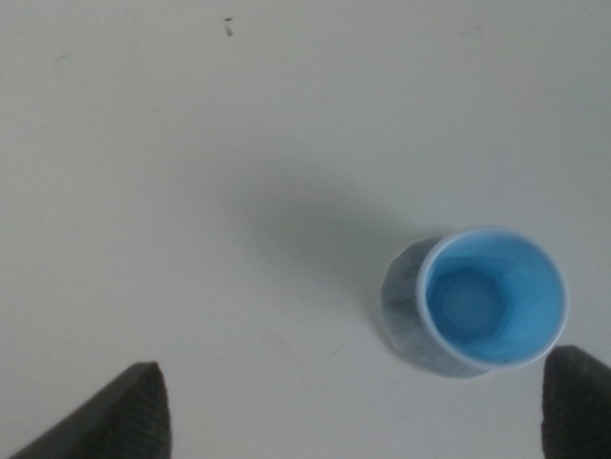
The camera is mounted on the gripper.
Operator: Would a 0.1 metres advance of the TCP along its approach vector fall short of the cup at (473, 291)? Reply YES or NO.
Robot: YES
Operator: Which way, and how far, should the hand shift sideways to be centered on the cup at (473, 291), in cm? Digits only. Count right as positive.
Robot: 7.5
